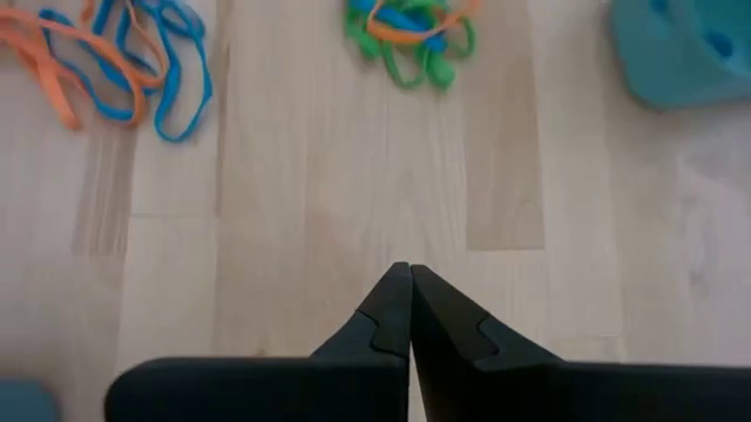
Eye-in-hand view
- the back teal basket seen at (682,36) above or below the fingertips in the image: Above.
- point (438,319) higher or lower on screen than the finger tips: Lower.
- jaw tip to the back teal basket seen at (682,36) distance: 20.2 cm.
